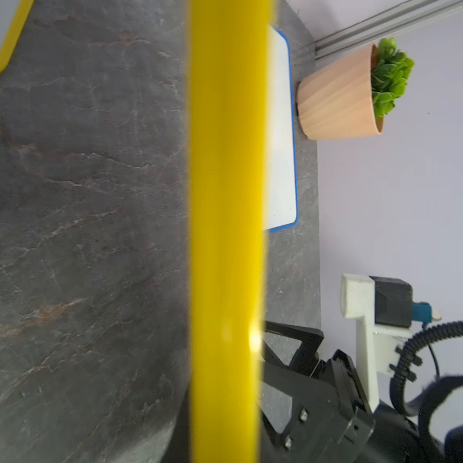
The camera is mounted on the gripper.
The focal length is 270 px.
Is the tan plant pot's width under 8 in? Return a boolean.

true

